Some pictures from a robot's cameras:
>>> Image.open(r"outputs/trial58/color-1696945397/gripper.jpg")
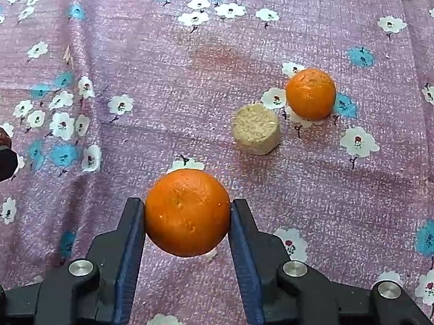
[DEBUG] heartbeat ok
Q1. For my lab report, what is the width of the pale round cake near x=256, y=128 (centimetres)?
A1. Approximately 3.1 cm.

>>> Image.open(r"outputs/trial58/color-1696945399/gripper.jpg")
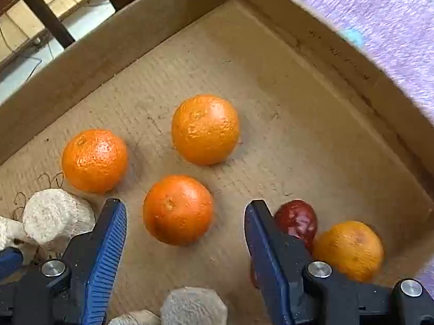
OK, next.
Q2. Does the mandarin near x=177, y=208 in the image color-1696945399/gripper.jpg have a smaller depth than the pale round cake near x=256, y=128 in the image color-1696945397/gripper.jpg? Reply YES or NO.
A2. YES.

